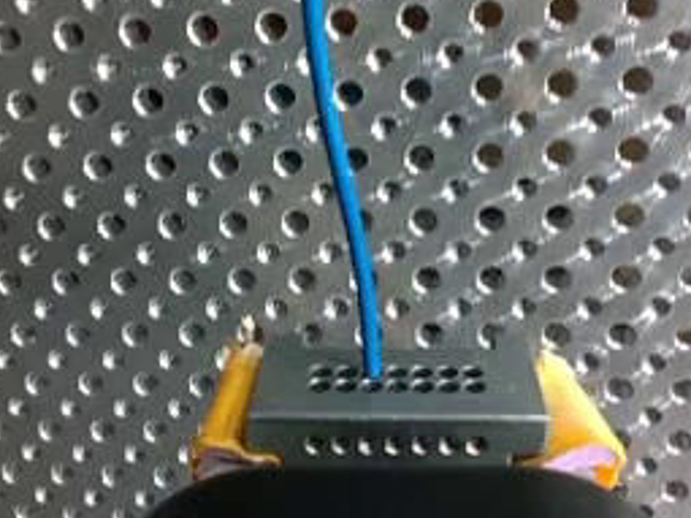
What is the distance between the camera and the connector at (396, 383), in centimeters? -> about 11.7 centimeters
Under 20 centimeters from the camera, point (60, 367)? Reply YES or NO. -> NO
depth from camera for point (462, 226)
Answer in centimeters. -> about 24.6 centimeters
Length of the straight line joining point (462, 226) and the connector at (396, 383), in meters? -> about 0.136 meters
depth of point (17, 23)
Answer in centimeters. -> about 24.3 centimeters
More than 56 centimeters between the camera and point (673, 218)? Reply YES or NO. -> NO
